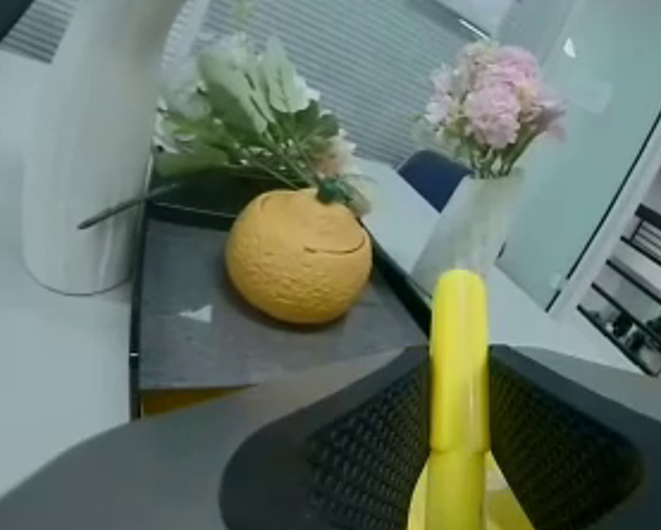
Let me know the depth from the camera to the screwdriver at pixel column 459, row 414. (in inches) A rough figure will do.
About 4in.
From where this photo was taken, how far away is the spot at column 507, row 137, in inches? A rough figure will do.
About 8in.
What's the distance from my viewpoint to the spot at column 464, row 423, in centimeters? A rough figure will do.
About 11cm.
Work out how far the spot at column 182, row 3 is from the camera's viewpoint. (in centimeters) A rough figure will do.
About 20cm.
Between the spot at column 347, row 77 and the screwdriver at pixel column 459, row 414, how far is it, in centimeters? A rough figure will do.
About 108cm.
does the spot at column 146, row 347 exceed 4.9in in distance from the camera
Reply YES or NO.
YES.
